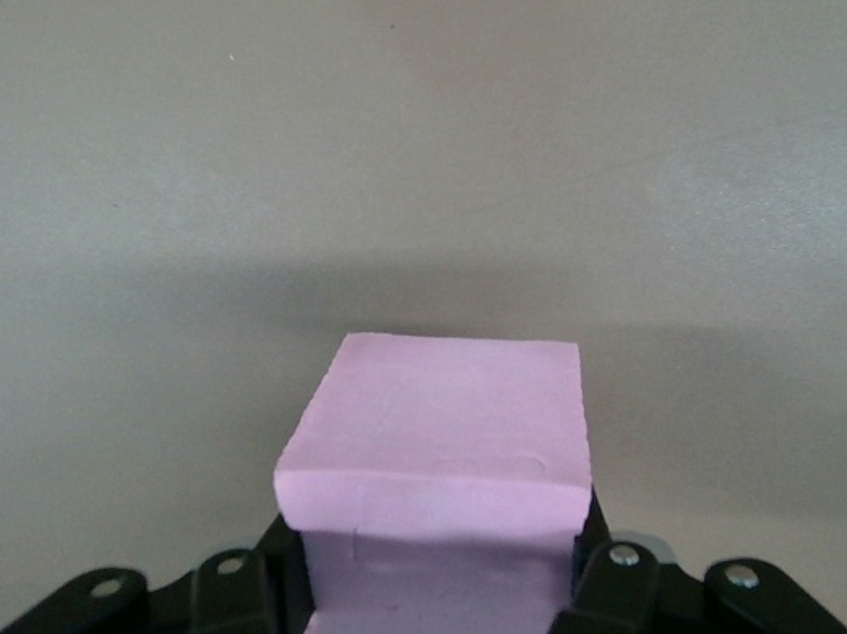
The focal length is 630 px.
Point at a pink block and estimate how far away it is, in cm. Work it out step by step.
Position in the image: (432, 469)
Edge pixels: (276, 492), (589, 492)
Span in pixels = 589 - 276 = 313 px
Physical span: about 5.9 cm
Distance from the camera = focal length * physical span / span in pixels = 630 * 5.9 / 313 = 11.9 cm
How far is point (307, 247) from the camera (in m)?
0.29
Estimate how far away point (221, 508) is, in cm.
30.2
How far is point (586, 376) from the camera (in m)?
0.28
